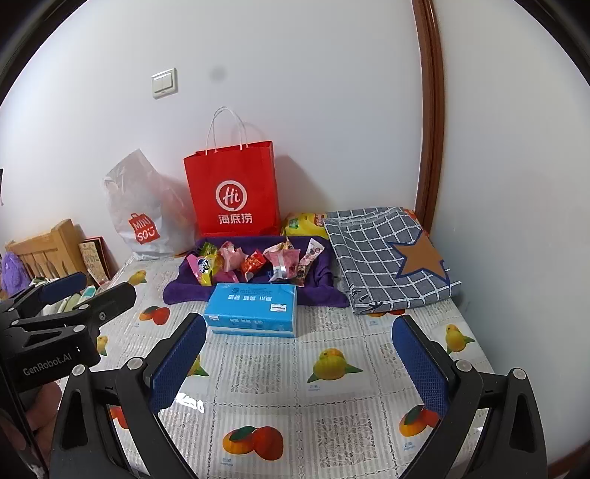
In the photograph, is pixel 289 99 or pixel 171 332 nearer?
pixel 171 332

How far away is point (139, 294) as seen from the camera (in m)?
0.47

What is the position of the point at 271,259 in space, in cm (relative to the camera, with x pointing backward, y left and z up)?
(-47.0, 4.8, -4.1)

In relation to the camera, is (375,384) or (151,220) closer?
(375,384)

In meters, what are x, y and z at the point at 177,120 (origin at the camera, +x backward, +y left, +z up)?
(-0.562, 0.356, 0.364)

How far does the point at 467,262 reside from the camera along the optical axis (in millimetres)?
495

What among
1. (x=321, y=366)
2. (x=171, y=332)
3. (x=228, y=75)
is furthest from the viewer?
(x=228, y=75)

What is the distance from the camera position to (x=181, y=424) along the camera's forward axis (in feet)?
0.73

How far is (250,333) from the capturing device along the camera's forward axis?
0.37 metres

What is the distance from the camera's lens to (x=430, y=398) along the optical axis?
60mm

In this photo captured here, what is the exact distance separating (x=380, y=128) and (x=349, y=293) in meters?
0.49

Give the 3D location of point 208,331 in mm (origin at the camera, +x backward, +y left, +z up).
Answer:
(-388, 164, -172)

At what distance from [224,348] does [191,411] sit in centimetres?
13.2

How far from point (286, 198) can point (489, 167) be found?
1.909 ft

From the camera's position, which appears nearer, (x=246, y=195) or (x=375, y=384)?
(x=375, y=384)

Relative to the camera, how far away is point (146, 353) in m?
0.33

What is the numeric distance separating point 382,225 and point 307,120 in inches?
14.20

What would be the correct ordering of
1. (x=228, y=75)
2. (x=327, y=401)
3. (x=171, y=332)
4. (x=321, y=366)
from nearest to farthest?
1. (x=327, y=401)
2. (x=321, y=366)
3. (x=171, y=332)
4. (x=228, y=75)

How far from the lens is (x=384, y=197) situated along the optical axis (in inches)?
27.54

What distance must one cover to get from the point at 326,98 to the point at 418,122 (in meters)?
0.30

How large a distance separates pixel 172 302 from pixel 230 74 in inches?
24.29

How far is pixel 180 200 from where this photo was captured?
2.013 feet

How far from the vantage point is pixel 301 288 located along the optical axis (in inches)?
17.01
